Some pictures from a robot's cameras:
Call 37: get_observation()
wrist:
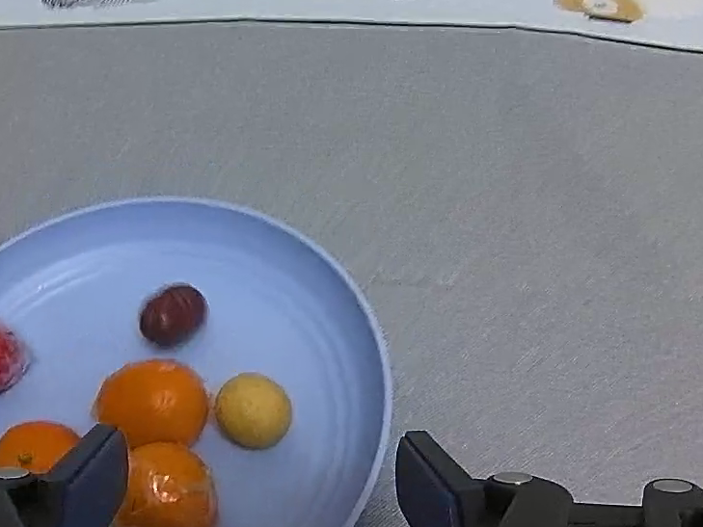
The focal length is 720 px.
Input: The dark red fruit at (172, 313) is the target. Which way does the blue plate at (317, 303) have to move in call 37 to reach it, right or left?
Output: left
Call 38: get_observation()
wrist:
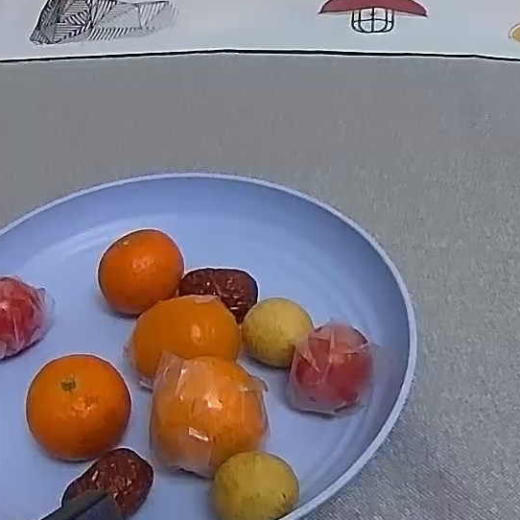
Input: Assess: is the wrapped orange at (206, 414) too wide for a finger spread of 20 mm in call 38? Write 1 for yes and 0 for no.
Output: 1
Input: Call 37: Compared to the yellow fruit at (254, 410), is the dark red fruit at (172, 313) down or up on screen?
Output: up
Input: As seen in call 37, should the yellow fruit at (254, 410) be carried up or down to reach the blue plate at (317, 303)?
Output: up
